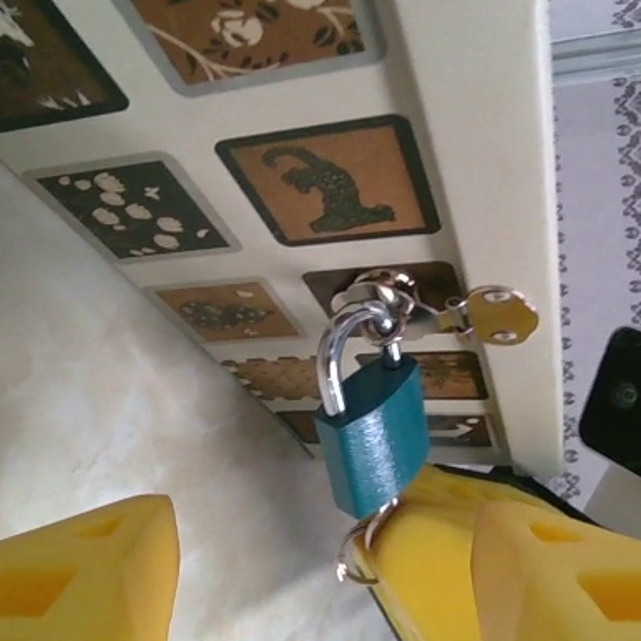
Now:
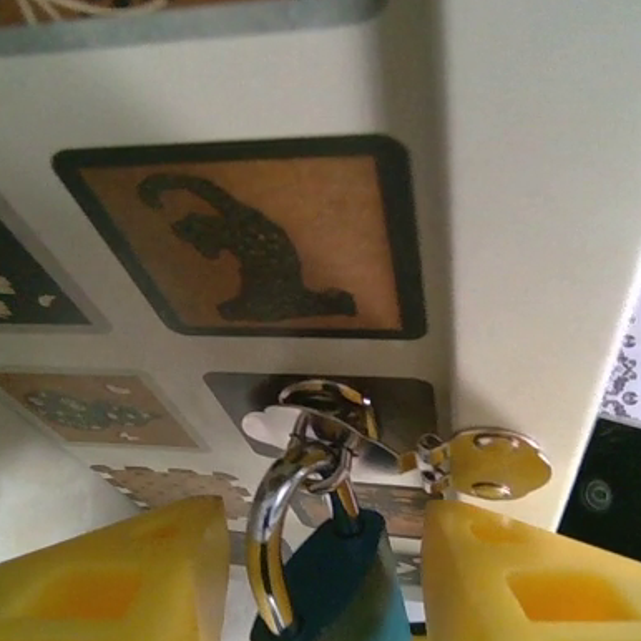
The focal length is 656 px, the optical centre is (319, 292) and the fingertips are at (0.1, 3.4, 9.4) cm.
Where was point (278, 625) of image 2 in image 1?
[334, 409]
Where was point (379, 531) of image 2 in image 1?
[414, 367]
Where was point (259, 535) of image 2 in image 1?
[326, 353]
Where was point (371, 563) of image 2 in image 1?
[405, 381]
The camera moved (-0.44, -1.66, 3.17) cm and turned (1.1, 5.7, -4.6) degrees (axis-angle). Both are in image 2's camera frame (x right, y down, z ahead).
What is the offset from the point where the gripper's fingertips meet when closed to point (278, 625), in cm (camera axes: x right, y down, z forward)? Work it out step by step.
Same point in image 1: (334, 409)
Lens distortion: small
Without the rotation = (334, 409) rotated by (-1.1, -5.7, 4.6) degrees = (259, 421)
Disparity in y = 421 - 625 = -204 px
Pixels from centre = 421 - 292 = 129 px
Depth = (focal length * move down - pixels from centre * move ahead) / disparity = (656 * (-1.66) - 129 * 3.17) / (-204) = (-1088.96 - 408.93) / (-204) = -1497.89 / (-204) = 7.3 cm
Right of the camera = (x - centre x) * depth / focal length = (278 - 319) * 7.3 / 656 = -0.5 cm
Down from the camera = (y - centre y) * depth / focal length = (625 - 292) * 7.3 / 656 = 3.7 cm
From the fingertips = (right, down, depth) - fingertips = (-0.5, 3.7, 7.3) - (0.1, 3.4, 9.4) = (-0.6, 0.3, -2.1) cm
Between the fingers? yes
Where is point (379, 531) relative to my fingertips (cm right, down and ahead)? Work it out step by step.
Same point in image 1: (414, 367)
Lens distortion: small
Without the rotation = (414, 367) rotated by (-1.1, -5.7, 4.6) degrees = (342, 384)
Disparity in y = 384 - 531 = -147 px
Pixels from centre = 384 - 292 = 92 px
Depth = (focal length * move down - pixels from centre * move ahead) / disparity = (656 * (-1.66) - 92 * 3.17) / (-147) = (-1088.96 - 291.64) / (-147) = -1380.6 / (-147) = 9.4 cm
Right of the camera = (x - centre x) * depth / focal length = (379 - 319) * 9.4 / 656 = 0.9 cm
Down from the camera = (y - centre y) * depth / focal length = (531 - 292) * 9.4 / 656 = 3.4 cm
From the fingertips = (right, down, depth) - fingertips = (0.9, 3.4, 9.4) - (0.1, 3.4, 9.4) = (0.8, 0.0, 0.0) cm
Between the fingers? yes
